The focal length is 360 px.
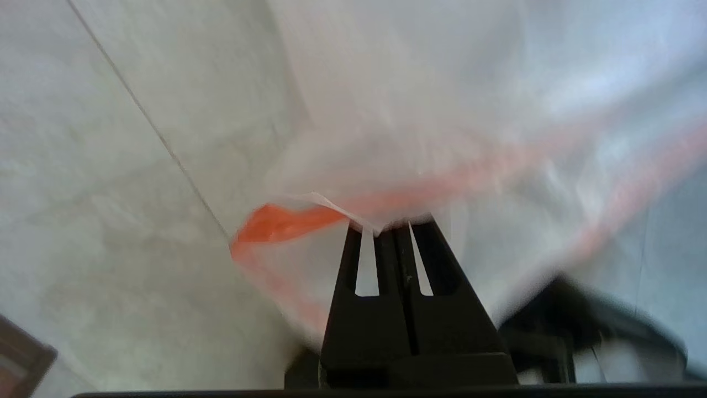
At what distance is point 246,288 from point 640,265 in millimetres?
703

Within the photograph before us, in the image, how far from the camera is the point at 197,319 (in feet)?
1.703

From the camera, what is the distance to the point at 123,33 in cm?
33.9

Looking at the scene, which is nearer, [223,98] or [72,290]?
[223,98]

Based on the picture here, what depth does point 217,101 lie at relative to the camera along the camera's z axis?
38.1cm

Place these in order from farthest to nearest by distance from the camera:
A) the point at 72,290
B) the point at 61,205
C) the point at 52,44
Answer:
1. the point at 72,290
2. the point at 61,205
3. the point at 52,44

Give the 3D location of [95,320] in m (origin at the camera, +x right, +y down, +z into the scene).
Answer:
(-0.352, 0.160, 0.488)

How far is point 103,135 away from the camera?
0.378 metres

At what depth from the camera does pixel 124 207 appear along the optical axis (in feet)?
1.374

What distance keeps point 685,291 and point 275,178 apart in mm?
819

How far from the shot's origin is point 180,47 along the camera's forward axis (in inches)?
13.85

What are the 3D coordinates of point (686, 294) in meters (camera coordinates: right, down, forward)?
(0.654, 0.179, 0.699)

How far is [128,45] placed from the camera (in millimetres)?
344

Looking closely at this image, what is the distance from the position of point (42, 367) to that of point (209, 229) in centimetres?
30.4

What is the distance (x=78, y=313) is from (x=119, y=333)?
6.0 centimetres

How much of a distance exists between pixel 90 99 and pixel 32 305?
0.963ft

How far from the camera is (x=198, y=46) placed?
0.354 m

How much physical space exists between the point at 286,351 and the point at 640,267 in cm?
66.0

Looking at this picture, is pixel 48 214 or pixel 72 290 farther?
pixel 72 290

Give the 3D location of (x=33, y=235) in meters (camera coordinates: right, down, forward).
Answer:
(-0.372, 0.036, 0.415)

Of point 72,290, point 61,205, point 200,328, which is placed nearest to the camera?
point 61,205

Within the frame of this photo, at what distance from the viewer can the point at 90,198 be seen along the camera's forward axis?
16.03 inches

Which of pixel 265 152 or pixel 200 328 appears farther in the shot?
pixel 200 328
